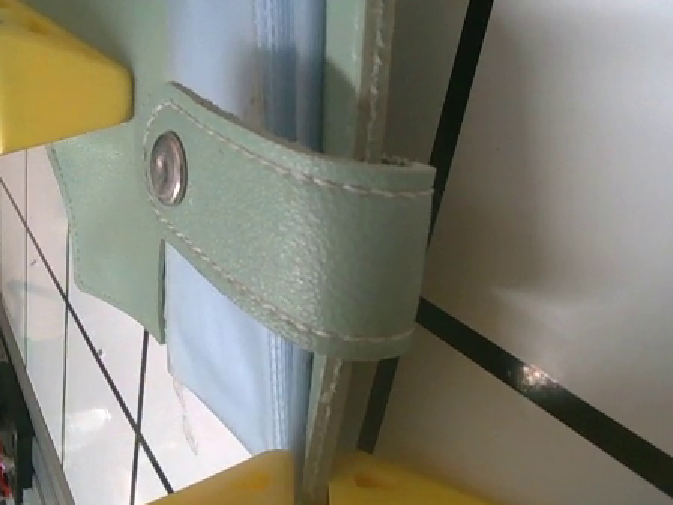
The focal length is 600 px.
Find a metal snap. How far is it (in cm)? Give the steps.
Position in the image: (169, 160)
Opposite edges: (168, 131), (168, 205)
Span in pixels = 205 - 131 = 74 px
Physical span ~ 1.0 cm
Distance from the camera = focal length * physical span / span in pixels = 600 * 1.0 / 74 = 8.1 cm
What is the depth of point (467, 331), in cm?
8.0
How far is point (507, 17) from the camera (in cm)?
7.1
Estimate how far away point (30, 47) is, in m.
0.147
